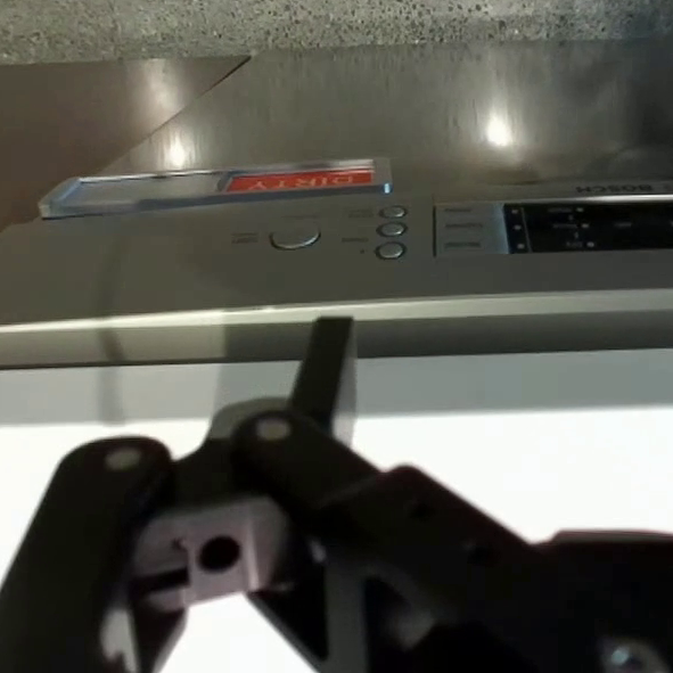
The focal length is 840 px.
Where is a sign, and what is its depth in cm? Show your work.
Location: (308, 179)
Edges: (227, 184), (373, 175)
Span in pixels = √((373 - 227)² + (184 - 175)²) = 146 px
True span ≈ 7.6 cm
Depth = focal length × true span / span in pixels = 840 × 7.6 / 146 = 43.7 cm
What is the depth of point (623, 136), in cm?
52.9
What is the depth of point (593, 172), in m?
0.450
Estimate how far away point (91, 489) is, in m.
0.101
